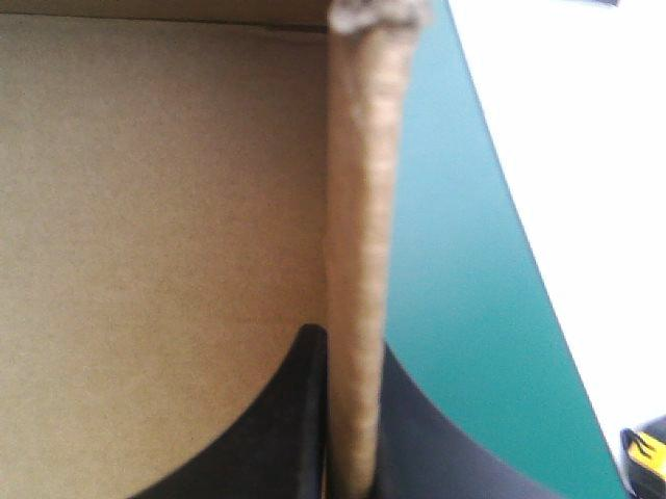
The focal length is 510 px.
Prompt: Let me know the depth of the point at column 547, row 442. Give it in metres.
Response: Around 0.26m.

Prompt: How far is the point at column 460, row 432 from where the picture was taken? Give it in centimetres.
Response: Around 8cm.

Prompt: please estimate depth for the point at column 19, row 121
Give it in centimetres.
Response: Around 19cm.

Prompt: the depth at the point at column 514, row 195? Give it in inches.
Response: Around 10in.

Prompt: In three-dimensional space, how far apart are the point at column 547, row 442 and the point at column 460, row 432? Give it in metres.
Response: Around 0.22m.

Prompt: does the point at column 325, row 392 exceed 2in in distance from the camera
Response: Yes.

